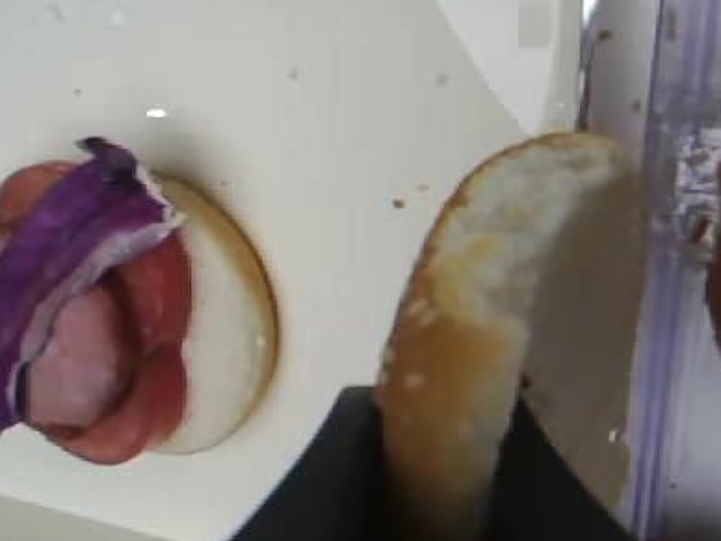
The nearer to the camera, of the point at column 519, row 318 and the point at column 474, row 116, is the point at column 519, row 318.
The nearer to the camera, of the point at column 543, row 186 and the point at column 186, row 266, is the point at column 543, row 186.
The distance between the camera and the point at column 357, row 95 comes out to 21.8 cm.
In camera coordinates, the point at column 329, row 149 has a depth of 22.7 cm.
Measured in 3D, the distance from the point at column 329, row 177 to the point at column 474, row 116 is 4.3 cm.
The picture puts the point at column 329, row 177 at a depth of 23.0 cm.
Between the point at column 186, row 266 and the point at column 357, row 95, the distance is 6.3 cm.
